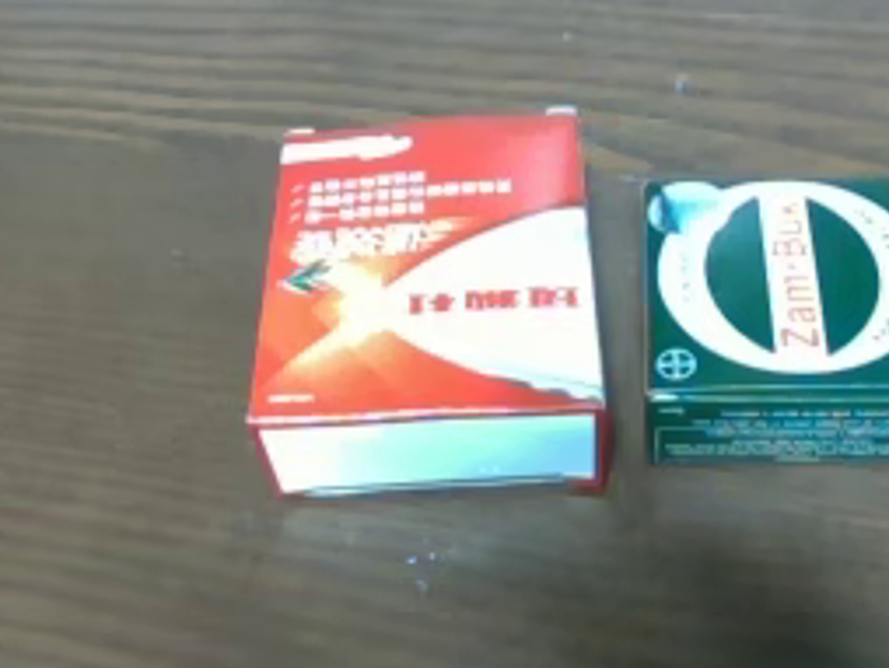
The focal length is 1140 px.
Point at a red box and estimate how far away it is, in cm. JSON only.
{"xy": [432, 386], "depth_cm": 22.6}
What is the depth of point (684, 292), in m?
0.24
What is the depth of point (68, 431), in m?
0.27
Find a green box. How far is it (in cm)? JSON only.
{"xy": [806, 347], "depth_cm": 22.6}
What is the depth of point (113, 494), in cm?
25.4
